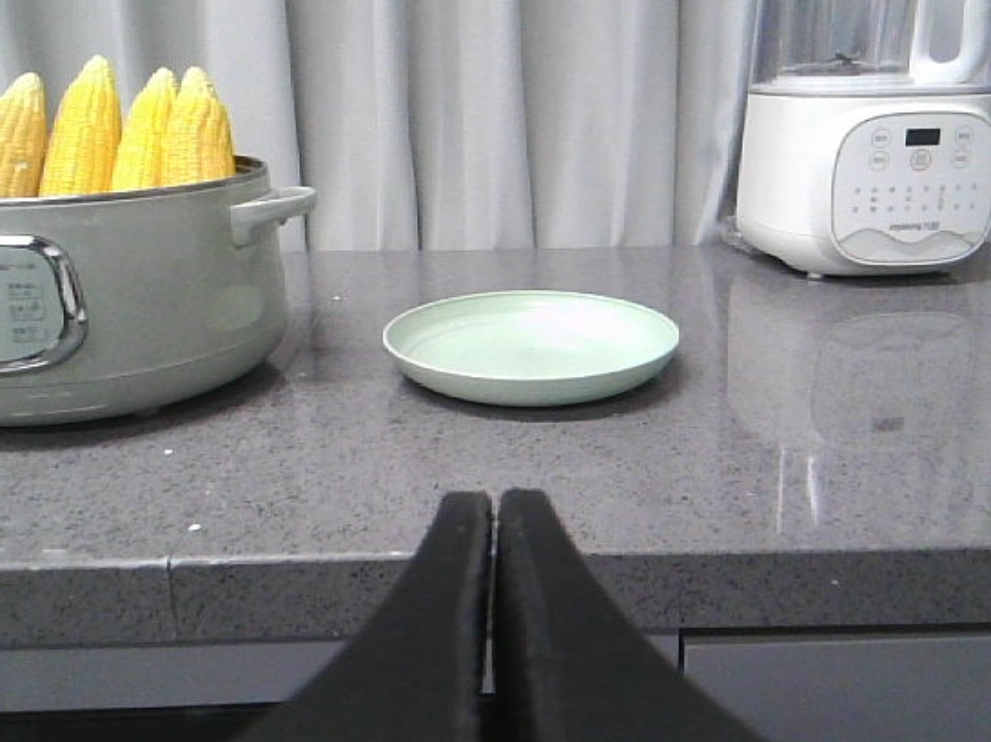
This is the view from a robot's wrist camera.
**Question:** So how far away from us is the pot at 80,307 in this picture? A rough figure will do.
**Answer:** 476 mm

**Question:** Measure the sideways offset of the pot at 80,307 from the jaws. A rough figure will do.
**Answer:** 214 mm left

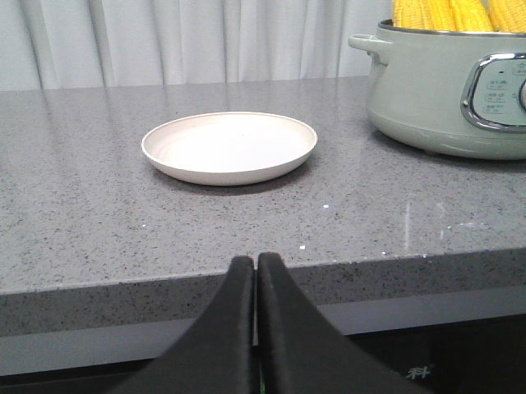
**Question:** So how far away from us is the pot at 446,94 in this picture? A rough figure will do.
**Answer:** 407 mm

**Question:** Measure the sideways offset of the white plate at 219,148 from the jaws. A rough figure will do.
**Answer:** 34 mm left

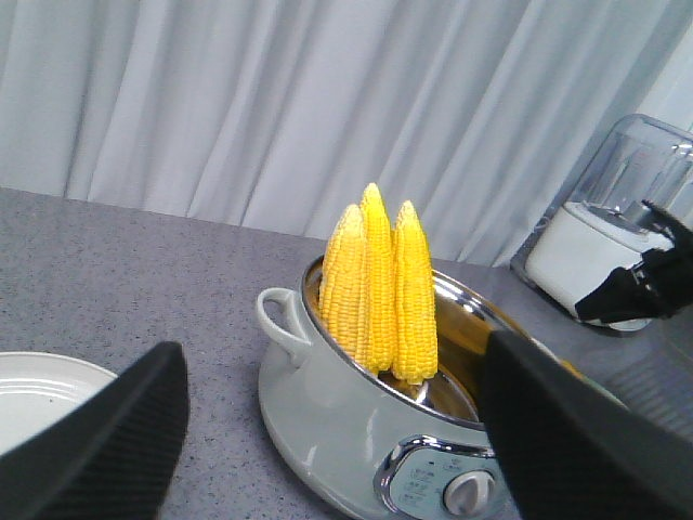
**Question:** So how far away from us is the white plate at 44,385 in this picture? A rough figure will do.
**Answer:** 417 mm

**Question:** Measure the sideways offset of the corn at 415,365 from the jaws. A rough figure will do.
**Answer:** 80 mm right

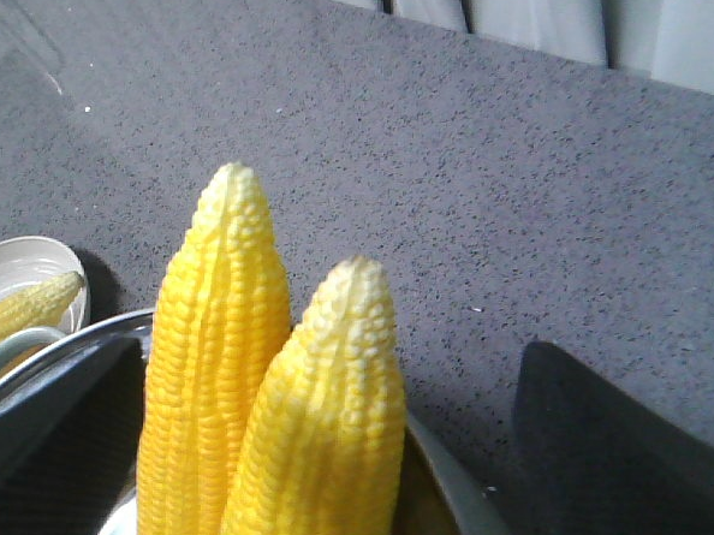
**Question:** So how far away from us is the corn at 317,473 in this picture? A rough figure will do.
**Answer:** 146 mm

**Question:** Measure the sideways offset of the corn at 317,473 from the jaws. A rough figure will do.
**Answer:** 4 mm left

